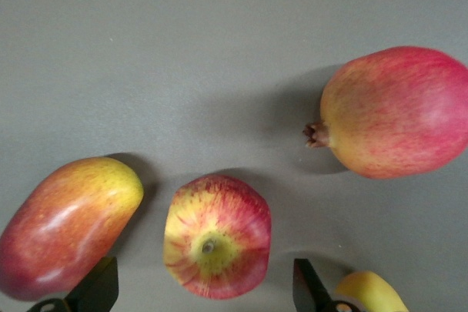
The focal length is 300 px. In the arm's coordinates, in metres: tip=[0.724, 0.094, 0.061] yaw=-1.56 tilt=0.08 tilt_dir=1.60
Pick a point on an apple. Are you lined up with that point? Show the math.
Apple: at (218, 247)
Where the gripper would land: (205, 274)
Offset right in the picture ≈ 0.007 m
Offset up in the picture ≈ 0.014 m
Picture right, in the arm's axes = (cos(yaw), sin(yaw)) = (cos(-1.56), sin(-1.56)) = (0.011, -1.000)
Picture up, in the arm's axes = (-sin(yaw), cos(yaw)) = (1.000, 0.011)
Move = offset right * picture right + offset up * picture up = 0.007 * (0.011, -1.000) + 0.014 * (1.000, 0.011) = (0.014, -0.007) m
New position = tip + move = (0.724, 0.094) + (0.014, -0.007) = (0.738, 0.087) m
Length of the move = sqrt(0.014^2 + (-0.007)^2) = 0.016 m
Lined up (within 0.02 m)? 0.016 < 0.02, so yes
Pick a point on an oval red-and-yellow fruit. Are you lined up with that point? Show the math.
Oval red-and-yellow fruit: at (64, 224)
Where the gripper would land: (205, 274)
Offset right in the picture ≈ -0.087 m
Offset up in the picture ≈ 0.024 m
Picture right, in the arm's axes = (cos(yaw), sin(yaw)) = (cos(-1.56), sin(-1.56)) = (0.011, -1.000)
Picture up, in the arm's axes = (-sin(yaw), cos(yaw)) = (1.000, 0.011)
Move = offset right * picture right + offset up * picture up = -0.087 * (0.011, -1.000) + 0.024 * (1.000, 0.011) = (0.023, 0.087) m
New position = tip + move = (0.724, 0.094) + (0.023, 0.087) = (0.747, 0.181) m
Length of the move = sqrt(0.023^2 + 0.087^2) = 0.090 m
Lined up (within 0.02 m)? 0.090 >= 0.02, so no
